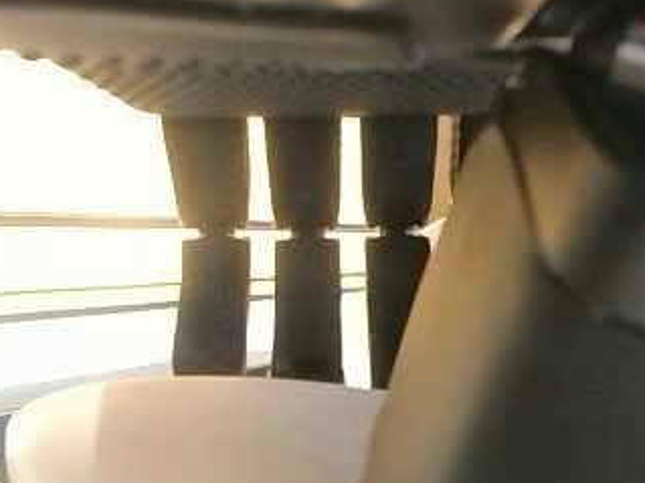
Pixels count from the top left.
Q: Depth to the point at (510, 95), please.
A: About 2.4 inches from the camera.
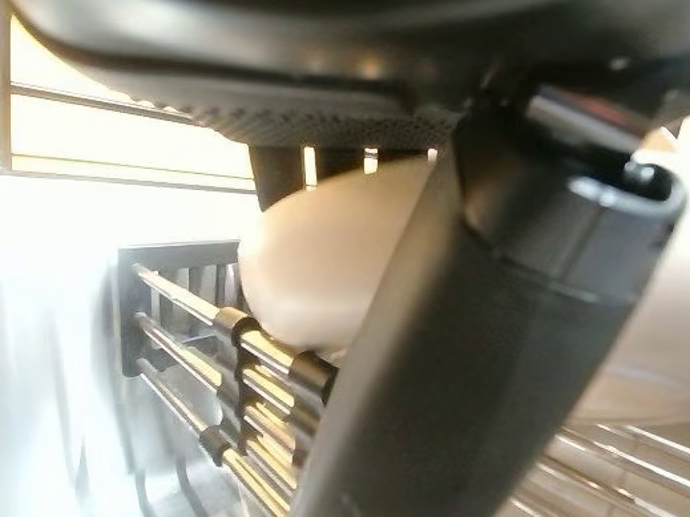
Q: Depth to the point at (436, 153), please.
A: About 3.6 inches from the camera.
